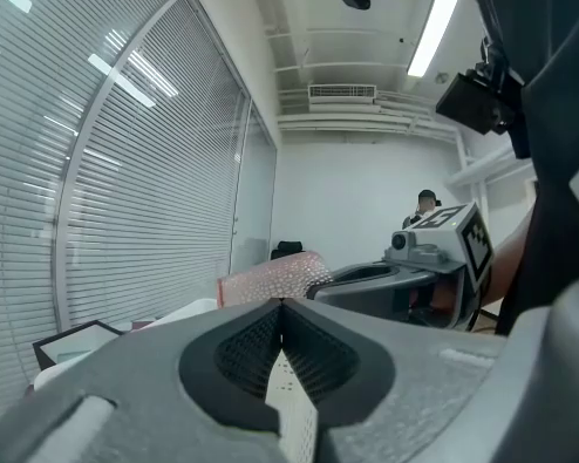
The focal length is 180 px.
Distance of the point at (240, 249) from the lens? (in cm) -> 155.8
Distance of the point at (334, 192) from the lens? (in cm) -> 249.6
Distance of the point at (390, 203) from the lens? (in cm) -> 236.6
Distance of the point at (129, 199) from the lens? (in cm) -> 52.2
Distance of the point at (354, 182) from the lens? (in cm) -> 246.4
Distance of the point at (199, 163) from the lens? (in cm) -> 90.4
